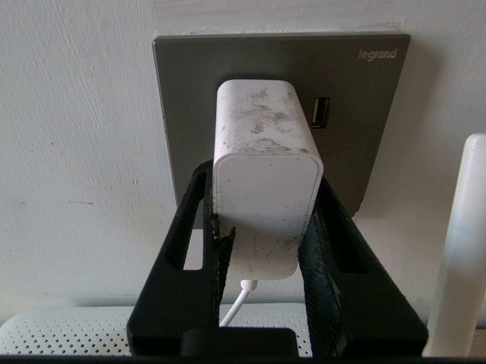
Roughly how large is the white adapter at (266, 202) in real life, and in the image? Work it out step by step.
Actual size ~ 7.1 cm
Edge pixels: (264, 279), (270, 80)
Size in the image = sqrt((270 - 264)**2 + (279 - 80)**2) = 199 px
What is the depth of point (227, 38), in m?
0.109
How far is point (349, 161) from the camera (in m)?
0.137
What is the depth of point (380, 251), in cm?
18.6
